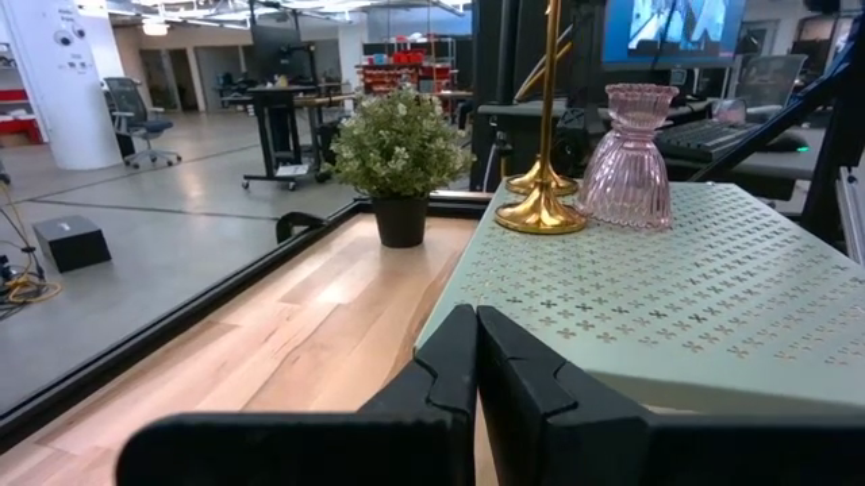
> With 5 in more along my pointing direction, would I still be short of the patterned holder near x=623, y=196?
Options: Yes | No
Yes
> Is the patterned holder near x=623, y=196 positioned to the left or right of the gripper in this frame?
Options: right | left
right
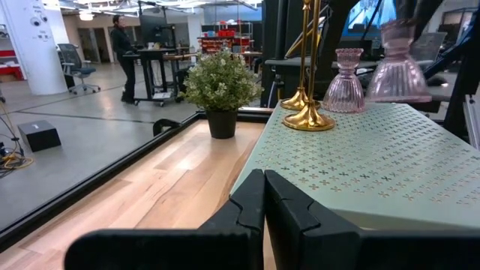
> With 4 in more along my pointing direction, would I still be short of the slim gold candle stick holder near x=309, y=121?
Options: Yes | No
Yes
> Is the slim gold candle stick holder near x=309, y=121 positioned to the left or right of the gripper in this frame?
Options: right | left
right
